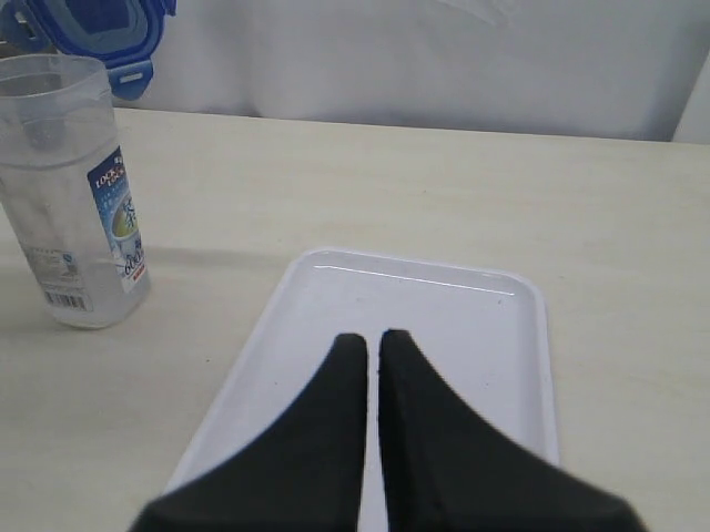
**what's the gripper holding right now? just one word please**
nothing

**Depth difference? the surface at 237,176 vs. the surface at 87,210. A rough figure will do.**
Roughly 26 centimeters

**Find the depth of the surface at 199,109. A rough figure will do.**
Roughly 77 centimeters

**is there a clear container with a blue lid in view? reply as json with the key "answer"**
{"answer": "yes"}

**What's the length of the vector from the surface at 199,109 to the tray located at 444,320? A rough figure will do.**
Roughly 51 centimeters

**closer to camera: the tray located at 444,320 or the surface at 705,74?**
The tray located at 444,320

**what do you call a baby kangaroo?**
a joey

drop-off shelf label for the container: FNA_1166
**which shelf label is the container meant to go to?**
shelf label FNA_1166

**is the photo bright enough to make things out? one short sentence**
yes, the scene is evenly lit and easy to make out.

